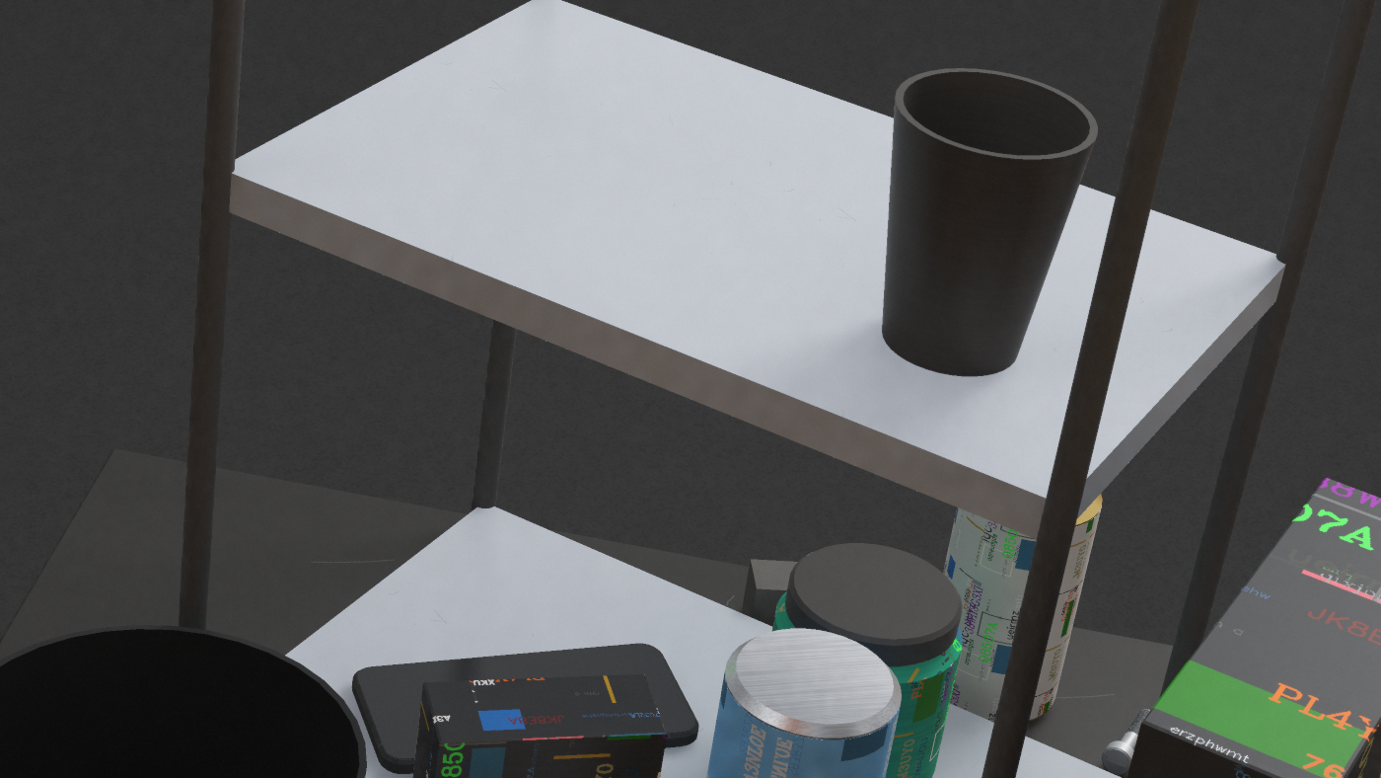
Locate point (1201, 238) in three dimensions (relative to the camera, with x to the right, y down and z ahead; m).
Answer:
(0.214, -0.063, 1.239)

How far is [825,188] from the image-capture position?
1232 millimetres

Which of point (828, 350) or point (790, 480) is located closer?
point (828, 350)

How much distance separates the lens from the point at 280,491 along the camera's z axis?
152.3 centimetres

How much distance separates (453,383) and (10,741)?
1.98m

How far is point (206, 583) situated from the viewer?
4.174 ft

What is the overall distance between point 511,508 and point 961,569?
5.398 ft

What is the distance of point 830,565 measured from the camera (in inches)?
52.25

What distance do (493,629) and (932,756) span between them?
0.733ft

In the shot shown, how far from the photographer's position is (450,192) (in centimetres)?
118.4

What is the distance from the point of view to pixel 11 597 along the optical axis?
2.77 meters

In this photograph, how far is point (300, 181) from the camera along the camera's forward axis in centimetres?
117.5

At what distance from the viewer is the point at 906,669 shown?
4.243 feet

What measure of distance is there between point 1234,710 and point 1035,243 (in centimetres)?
22.5

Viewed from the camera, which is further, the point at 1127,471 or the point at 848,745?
the point at 1127,471

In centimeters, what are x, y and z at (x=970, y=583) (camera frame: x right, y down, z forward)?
(13.2, 9.1, 139.7)
